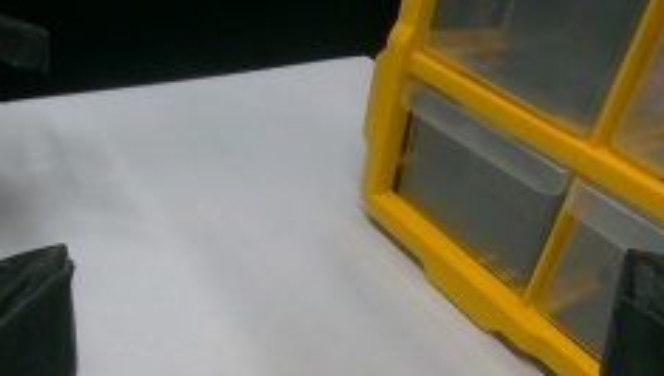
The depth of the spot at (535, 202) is 13 inches.
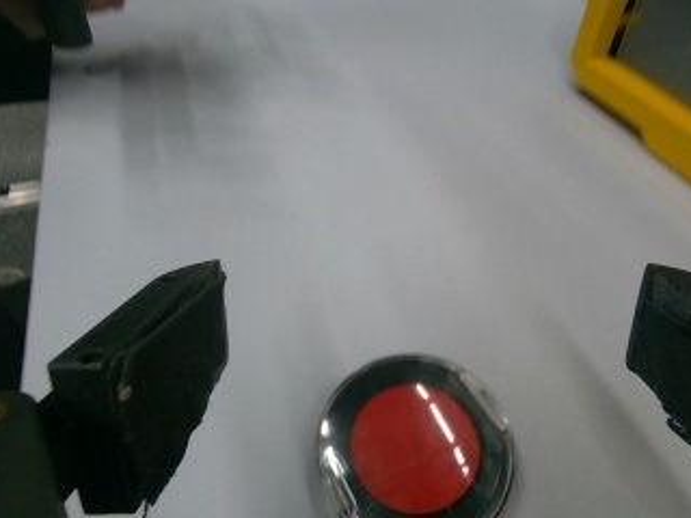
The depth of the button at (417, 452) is 6 inches.
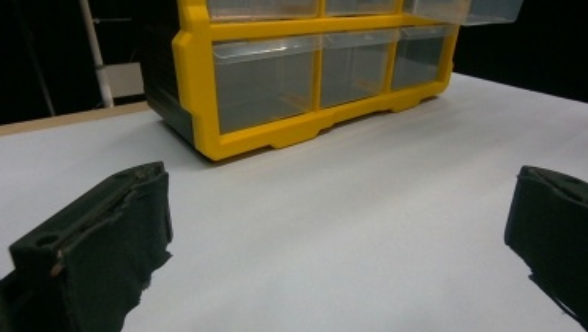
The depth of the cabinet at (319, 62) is 14 inches.
